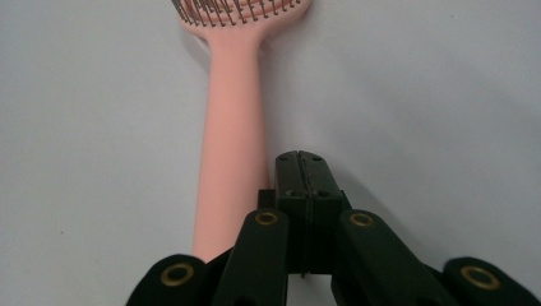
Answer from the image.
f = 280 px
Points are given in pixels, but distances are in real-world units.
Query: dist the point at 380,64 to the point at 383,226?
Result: Approx. 3.5 inches.
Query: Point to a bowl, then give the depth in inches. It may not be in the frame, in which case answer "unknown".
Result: unknown
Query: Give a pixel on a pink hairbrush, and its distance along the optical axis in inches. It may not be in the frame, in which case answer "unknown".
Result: 232,128, 3.4 inches
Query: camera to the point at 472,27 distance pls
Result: Approx. 5.0 inches.
